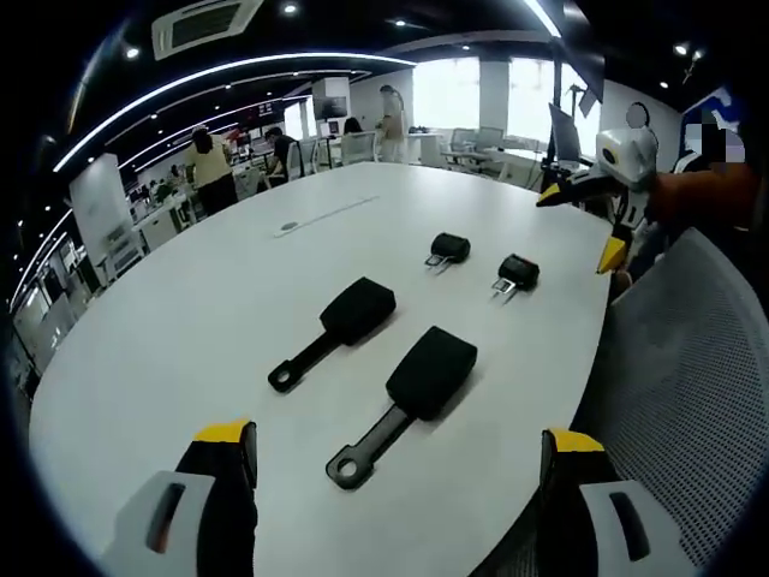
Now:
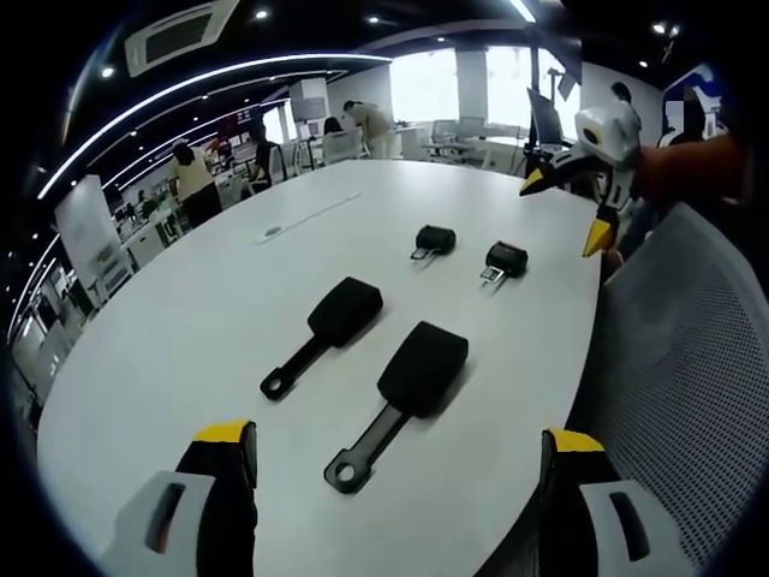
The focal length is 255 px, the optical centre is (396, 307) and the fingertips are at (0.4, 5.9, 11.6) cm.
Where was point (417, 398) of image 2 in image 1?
[423, 401]
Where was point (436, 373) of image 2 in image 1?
[444, 377]
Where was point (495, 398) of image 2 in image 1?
[500, 405]
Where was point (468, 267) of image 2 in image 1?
[480, 276]
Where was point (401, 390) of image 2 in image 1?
[409, 391]
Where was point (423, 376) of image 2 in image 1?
[431, 380]
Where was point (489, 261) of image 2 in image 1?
[502, 273]
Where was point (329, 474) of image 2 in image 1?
[331, 469]
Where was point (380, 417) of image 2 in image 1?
[386, 417]
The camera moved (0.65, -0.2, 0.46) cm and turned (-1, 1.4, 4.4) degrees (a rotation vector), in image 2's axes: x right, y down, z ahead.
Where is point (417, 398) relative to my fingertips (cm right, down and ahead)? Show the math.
Same point in image 1: (423, 401)
Lens distortion: small
Without the rotation = (423, 401) rotated by (1, -1.4, -4.4) degrees = (423, 394)
Disparity in x = 423 - 417 = 6 px, too small to triangulate
Depth by eye ≈ 18.0 cm
Right of the camera ≈ 1.5 cm
Down from the camera ≈ 6.7 cm
From the fingertips = (right, down, depth) - fingertips = (1.5, 6.7, 18.0) - (0.4, 5.9, 11.6) = (1.1, 0.8, 6.4) cm
Between the fingers? no
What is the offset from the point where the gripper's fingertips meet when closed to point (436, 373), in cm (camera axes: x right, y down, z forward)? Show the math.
Same point in image 1: (444, 377)
Lens distortion: small
Without the rotation = (444, 377) rotated by (1, -1.4, -4.4) degrees = (442, 368)
Disparity in x = 442 - 436 = 6 px, too small to triangulate
Depth by eye ≈ 18.6 cm
Right of the camera = (x - centre x) * depth / focal length = (436 - 396) * 18.6 / 255 = 2.9 cm
Down from the camera = (y - centre y) * depth / focal length = (373 - 307) * 18.6 / 255 = 4.8 cm
From the fingertips = (right, down, depth) - fingertips = (2.9, 4.8, 18.6) - (0.4, 5.9, 11.6) = (2.5, -1.1, 7.0) cm
Between the fingers? no
